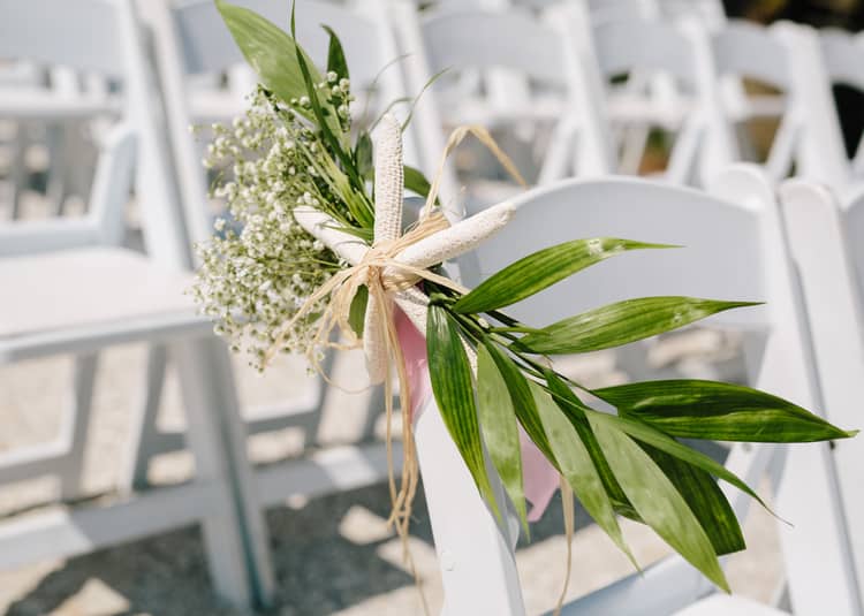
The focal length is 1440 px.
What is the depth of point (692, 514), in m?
0.835
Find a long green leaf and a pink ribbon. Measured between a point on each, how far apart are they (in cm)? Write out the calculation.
Long green leaf: at (718, 412), depth: about 86.3 cm
Pink ribbon: at (423, 392), depth: about 91.6 cm
Gap in the image plane: about 17.7 cm
Depth gap = 91.6 - 86.3 = 5.3 cm
Straight-line distance = sqrt(gap in the image plane^2 + depth gap^2) = sqrt(17.7^2 + 5.3^2) = 18.5 cm
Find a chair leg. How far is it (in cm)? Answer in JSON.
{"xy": [227, 472], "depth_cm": 207.1}
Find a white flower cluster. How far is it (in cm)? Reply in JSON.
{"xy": [264, 228], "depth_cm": 95.0}
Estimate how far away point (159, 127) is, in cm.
200.7
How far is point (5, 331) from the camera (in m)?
1.407
